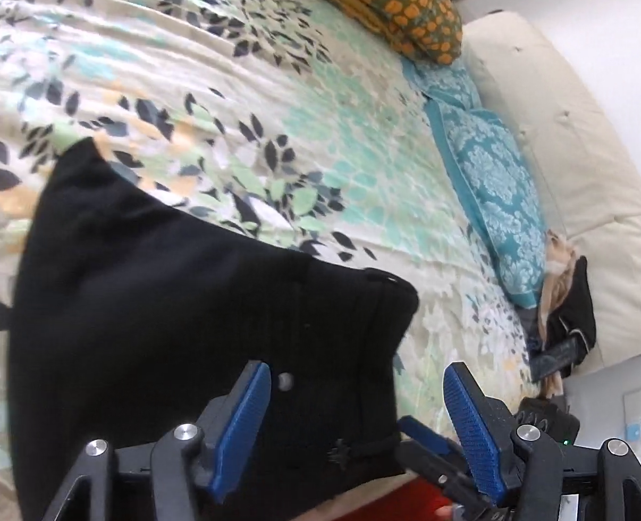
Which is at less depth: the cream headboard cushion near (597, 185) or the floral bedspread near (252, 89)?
floral bedspread
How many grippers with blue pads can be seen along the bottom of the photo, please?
There are two grippers with blue pads.
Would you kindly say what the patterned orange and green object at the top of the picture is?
It appears to be a pillow or cushion.
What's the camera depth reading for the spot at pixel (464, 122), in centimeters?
88.4
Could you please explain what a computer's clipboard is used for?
It temporarily holds copied or cut data so that it can be pasted elsewhere.
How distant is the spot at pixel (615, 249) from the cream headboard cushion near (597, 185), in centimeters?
22.2
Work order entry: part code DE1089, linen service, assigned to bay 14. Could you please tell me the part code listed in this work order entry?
DE1089
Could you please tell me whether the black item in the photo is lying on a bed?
Yes, it is.
